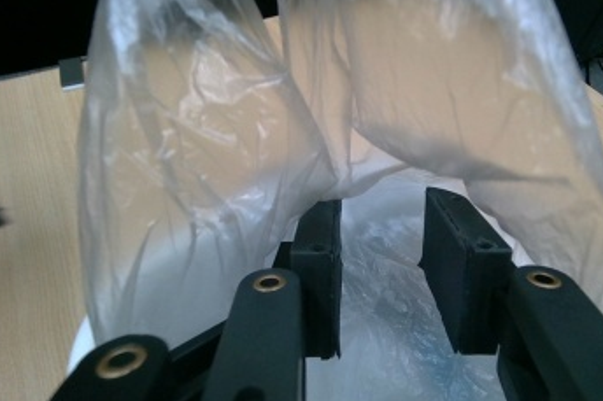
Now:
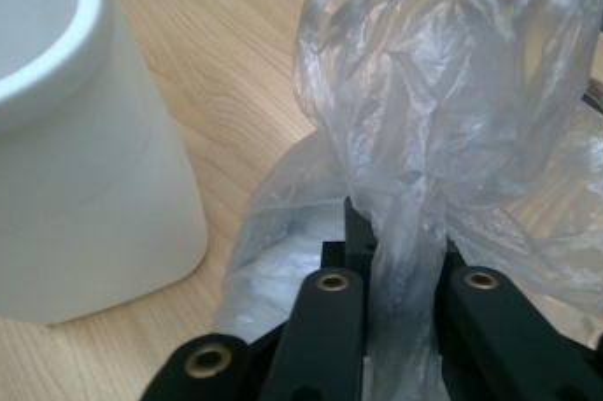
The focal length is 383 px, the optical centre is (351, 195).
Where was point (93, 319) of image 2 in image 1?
out of view
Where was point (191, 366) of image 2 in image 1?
on the gripper
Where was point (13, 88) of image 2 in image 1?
out of view
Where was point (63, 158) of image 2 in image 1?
out of view
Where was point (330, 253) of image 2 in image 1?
on the gripper
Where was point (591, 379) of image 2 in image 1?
on the gripper
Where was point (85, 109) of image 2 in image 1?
out of view
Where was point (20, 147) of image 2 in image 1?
out of view
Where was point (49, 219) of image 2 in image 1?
out of view
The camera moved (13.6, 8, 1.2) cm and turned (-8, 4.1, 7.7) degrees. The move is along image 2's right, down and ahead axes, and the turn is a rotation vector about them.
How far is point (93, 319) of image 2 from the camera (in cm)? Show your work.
In image 1: out of view, so can't triangulate
Depth by eye: about 20.7 cm
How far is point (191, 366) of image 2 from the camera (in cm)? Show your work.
In image 1: it moves with the camera, so can't triangulate
Depth by eye: about 5.5 cm
